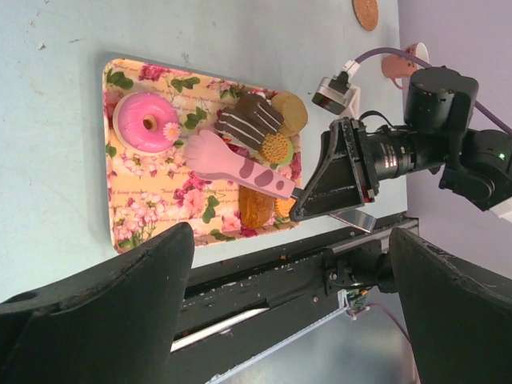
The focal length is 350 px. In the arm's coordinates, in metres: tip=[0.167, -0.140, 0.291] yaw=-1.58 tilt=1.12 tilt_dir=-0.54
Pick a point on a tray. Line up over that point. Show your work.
Tray: pixel (158, 195)
Going straight down, the gripper lands at: (87, 211)
Error right in the picture ≈ 0.074 m
Error up in the picture ≈ 0.016 m
Picture right, in the arm's axes = (cos(yaw), sin(yaw)) = (cos(-1.58), sin(-1.58)) = (-0.009, -1.000)
Picture up, in the arm's axes = (-sin(yaw), cos(yaw)) = (1.000, -0.009)
Move = error right · picture right + error up · picture up = 0.074 · (-0.009, -1.000) + 0.016 · (1.000, -0.009) = (0.015, -0.074) m
Goal = tip + move = (0.167, -0.140) + (0.015, -0.074) = (0.182, -0.214) m
Length of the move = √(0.015² + (-0.074)²) = 0.076 m
Already lined up (within 0.02 m)? 0.076 ≥ 0.02, so no
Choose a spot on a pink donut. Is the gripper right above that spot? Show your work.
Pink donut: pixel (143, 114)
Going straight down, the gripper lands at: (87, 211)
Error right in the picture ≈ 0.045 m
Error up in the picture ≈ 0.101 m
Picture right, in the arm's axes = (cos(yaw), sin(yaw)) = (cos(-1.58), sin(-1.58)) = (-0.009, -1.000)
Picture up, in the arm's axes = (-sin(yaw), cos(yaw)) = (1.000, -0.009)
Move = error right · picture right + error up · picture up = 0.045 · (-0.009, -1.000) + 0.101 · (1.000, -0.009) = (0.101, -0.046) m
Goal = tip + move = (0.167, -0.140) + (0.101, -0.046) = (0.268, -0.186) m
Length of the move = √(0.101² + (-0.046)²) = 0.111 m
Lined up (within 0.02 m)? 0.111 ≥ 0.02, so no
